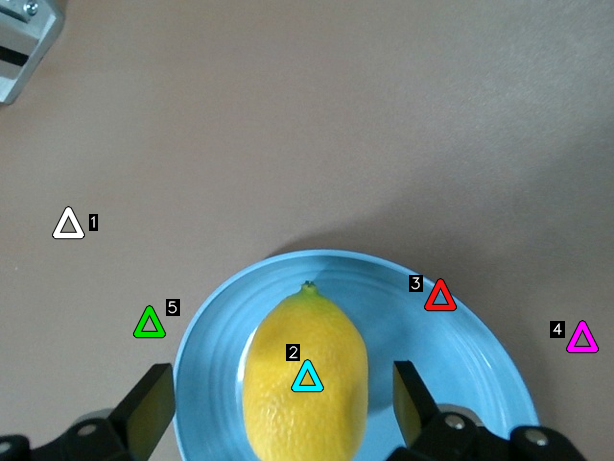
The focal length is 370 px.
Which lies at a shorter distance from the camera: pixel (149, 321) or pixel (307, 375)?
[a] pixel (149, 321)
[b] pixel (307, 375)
[b] pixel (307, 375)
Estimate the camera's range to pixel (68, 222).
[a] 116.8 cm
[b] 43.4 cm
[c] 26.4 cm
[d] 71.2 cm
[c] 26.4 cm
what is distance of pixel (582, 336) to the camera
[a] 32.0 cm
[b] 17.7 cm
[b] 17.7 cm
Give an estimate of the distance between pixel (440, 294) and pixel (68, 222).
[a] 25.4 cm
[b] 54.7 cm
[a] 25.4 cm
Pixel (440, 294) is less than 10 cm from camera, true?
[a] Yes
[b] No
[b] No
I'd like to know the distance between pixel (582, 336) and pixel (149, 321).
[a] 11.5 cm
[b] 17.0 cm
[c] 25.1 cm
[c] 25.1 cm
